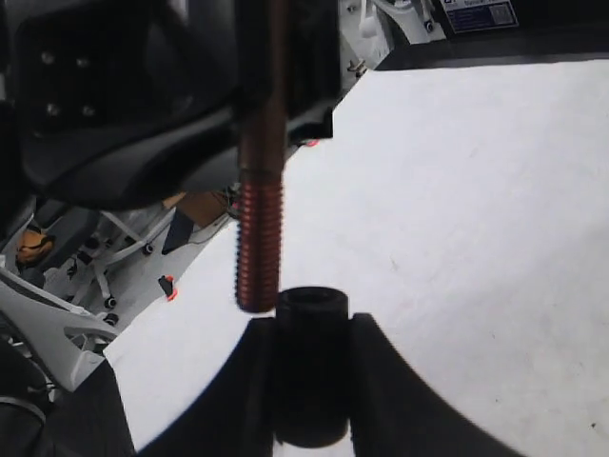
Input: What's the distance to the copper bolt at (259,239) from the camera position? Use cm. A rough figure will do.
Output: About 10 cm.
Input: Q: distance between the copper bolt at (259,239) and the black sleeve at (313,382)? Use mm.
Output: It's about 35 mm.
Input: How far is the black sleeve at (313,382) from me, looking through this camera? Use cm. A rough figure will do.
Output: About 11 cm.
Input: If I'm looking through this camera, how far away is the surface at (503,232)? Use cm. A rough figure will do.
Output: It's 40 cm away.
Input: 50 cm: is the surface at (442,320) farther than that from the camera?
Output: Nope.
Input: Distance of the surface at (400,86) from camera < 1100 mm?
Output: Yep.
